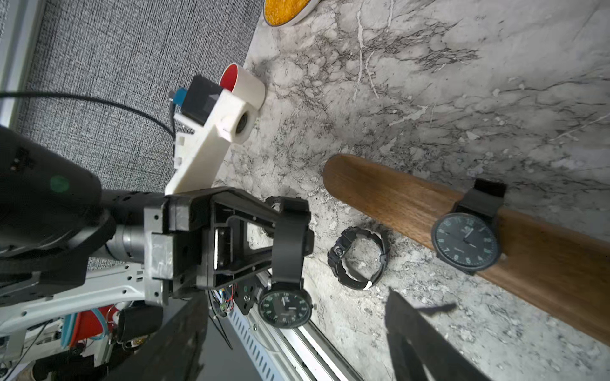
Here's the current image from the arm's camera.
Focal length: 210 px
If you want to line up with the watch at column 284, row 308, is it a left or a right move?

left

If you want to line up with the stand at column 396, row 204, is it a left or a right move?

right

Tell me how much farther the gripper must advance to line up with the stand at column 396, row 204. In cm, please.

10.6

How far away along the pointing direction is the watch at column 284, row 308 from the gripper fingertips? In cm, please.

4.7

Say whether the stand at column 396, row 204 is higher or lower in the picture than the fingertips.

higher

